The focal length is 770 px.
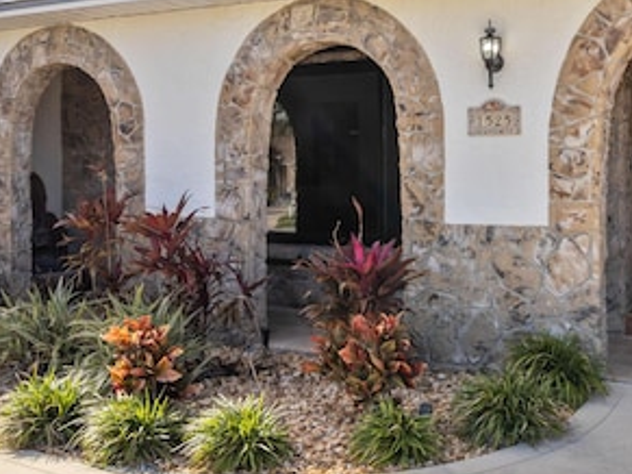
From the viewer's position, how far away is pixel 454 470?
428cm

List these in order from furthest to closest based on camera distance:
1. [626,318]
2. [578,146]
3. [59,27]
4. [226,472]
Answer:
1. [59,27]
2. [626,318]
3. [578,146]
4. [226,472]

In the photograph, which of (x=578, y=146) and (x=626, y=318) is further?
(x=626, y=318)

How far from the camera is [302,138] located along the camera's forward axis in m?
8.92

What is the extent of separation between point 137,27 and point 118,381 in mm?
3820

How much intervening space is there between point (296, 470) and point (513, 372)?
62.7 inches

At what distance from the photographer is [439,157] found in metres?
6.15

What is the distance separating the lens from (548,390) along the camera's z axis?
16.5 ft

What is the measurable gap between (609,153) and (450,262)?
1621mm

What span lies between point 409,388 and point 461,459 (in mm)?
1119

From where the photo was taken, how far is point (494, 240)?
5986 mm

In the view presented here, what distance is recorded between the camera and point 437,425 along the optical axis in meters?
4.88

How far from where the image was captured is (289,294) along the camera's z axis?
865cm

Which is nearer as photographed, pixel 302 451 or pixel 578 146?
pixel 302 451

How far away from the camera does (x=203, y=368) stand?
19.1 feet

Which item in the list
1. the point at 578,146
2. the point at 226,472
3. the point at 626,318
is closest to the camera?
the point at 226,472

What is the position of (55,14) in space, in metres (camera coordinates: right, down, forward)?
(-2.52, -2.17, 7.42)

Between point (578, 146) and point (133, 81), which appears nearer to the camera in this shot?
point (578, 146)

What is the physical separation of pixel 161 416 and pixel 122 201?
3124mm

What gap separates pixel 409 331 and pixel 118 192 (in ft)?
10.6

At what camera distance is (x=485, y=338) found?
19.9 ft

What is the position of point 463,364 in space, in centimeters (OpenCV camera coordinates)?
(118, 100, 614)

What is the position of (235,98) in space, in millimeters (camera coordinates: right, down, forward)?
(-726, -1266, 6970)
